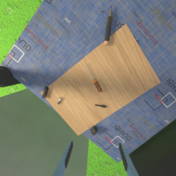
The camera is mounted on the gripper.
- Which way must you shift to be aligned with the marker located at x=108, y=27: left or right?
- right
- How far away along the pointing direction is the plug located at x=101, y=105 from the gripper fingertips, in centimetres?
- 30.8 cm
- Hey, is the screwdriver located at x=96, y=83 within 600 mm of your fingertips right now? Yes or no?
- yes
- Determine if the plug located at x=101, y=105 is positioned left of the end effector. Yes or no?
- no
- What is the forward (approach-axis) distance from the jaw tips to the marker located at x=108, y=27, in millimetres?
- 295 mm
